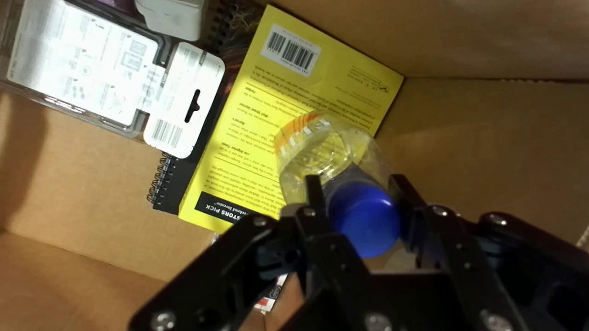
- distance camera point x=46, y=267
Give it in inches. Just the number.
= 12.6
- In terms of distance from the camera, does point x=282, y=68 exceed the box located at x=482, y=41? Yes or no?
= Yes.
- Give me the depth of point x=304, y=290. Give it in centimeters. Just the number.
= 11.4
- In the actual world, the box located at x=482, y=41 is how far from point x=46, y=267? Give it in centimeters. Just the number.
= 39.6
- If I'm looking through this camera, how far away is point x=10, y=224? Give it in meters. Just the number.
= 0.336
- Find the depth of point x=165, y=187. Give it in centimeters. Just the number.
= 34.1
